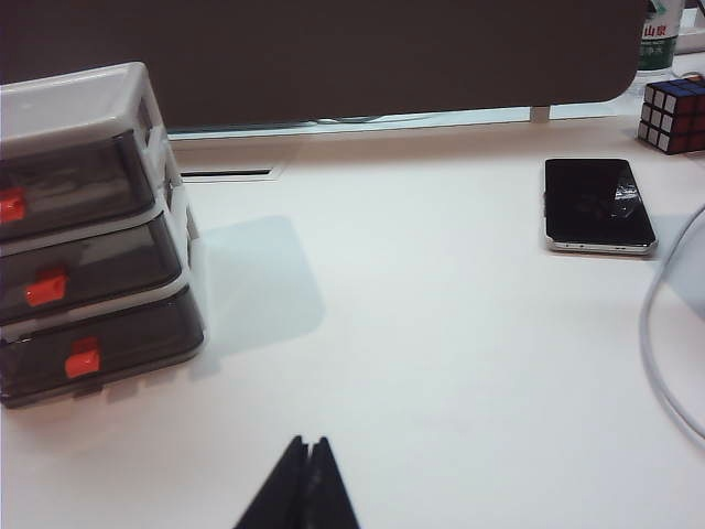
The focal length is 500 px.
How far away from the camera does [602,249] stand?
1.204 ft

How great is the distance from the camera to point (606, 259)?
0.365m

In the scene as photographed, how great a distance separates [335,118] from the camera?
2.172 feet

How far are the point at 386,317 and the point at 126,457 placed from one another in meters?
0.172

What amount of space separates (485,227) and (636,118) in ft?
1.021

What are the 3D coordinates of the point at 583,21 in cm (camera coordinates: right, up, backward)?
(24.1, 26.0, -54.1)

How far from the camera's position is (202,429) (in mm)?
278

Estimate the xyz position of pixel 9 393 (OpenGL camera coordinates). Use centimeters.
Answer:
(-20.8, -7.8, -29.8)

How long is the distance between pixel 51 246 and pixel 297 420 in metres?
0.164

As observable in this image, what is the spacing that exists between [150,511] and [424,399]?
0.147m

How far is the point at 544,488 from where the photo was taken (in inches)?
8.91

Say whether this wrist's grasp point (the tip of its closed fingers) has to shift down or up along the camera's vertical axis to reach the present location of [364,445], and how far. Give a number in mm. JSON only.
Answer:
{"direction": "down", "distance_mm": 56}

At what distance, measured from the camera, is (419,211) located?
0.462 metres

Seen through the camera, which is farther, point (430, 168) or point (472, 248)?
point (430, 168)

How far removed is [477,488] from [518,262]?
190mm

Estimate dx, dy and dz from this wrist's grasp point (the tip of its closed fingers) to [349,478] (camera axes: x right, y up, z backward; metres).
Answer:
(0.005, -0.067, -0.146)

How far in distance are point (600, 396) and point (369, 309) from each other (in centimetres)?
15.1

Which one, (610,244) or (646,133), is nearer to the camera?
(610,244)

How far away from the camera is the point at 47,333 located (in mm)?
288

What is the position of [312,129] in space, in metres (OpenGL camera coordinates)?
(-0.065, 0.187, -0.700)

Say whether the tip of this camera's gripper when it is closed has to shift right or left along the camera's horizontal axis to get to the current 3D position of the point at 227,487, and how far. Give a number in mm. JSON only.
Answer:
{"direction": "left", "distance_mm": 55}

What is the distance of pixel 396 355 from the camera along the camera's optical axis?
0.308m

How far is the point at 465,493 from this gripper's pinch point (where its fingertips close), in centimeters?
16.0

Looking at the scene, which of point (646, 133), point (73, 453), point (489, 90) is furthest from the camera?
point (489, 90)

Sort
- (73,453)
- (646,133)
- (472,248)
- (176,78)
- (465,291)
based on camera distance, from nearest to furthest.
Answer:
(73,453) → (465,291) → (472,248) → (646,133) → (176,78)

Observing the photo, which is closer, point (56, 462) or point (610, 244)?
point (56, 462)

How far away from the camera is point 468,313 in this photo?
1.094 ft
